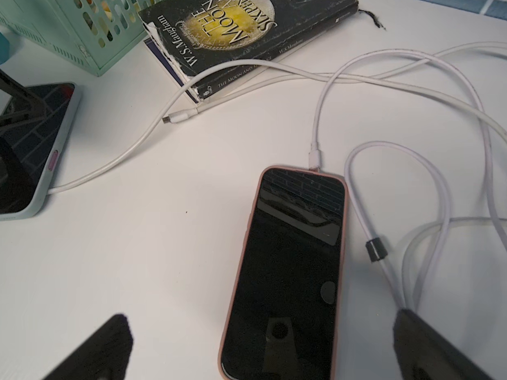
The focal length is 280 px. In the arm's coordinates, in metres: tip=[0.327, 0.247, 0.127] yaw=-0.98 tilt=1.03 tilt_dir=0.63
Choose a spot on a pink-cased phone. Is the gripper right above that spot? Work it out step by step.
Pink-cased phone: at (292, 271)
Spot straight below the gripper: (266, 337)
Gap right in the image ~ 0.020 m
Gap up in the image ~ 0.040 m
Image right, in the arm's axes = (cos(yaw), sin(yaw)) = (cos(-0.98), sin(-0.98)) = (0.557, -0.830)
Image up, in the arm's axes = (-sin(yaw), cos(yaw)) = (0.830, 0.557)
Move = gap right * image right + gap up * image up = 0.020 * (0.557, -0.830) + 0.040 * (0.830, 0.557) = (0.044, 0.006) m
New position = tip + move = (0.327, 0.247) + (0.044, 0.006) = (0.371, 0.253) m
Distance to move = sqrt(0.044**2 + 0.006**2) = 0.044 m
Lined up (within 0.02 m)? 0.044 >= 0.02, so no
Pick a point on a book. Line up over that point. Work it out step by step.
Book: at (249, 22)
Spot straight below the gripper: (266, 337)
Gap right in the image ~ -0.014 m
Gap up in the image ~ 0.292 m
Image right, in the arm's axes = (cos(yaw), sin(yaw)) = (cos(-0.98), sin(-0.98)) = (0.557, -0.830)
Image up, in the arm's axes = (-sin(yaw), cos(yaw)) = (0.830, 0.557)
Move = gap right * image right + gap up * image up = -0.014 * (0.557, -0.830) + 0.292 * (0.830, 0.557) = (0.235, 0.174) m
New position = tip + move = (0.327, 0.247) + (0.235, 0.174) = (0.562, 0.421) m
Distance to move = sqrt(0.235**2 + 0.174**2) = 0.292 m
Lined up to begin with (within 0.02 m)? 0.292 >= 0.02, so no
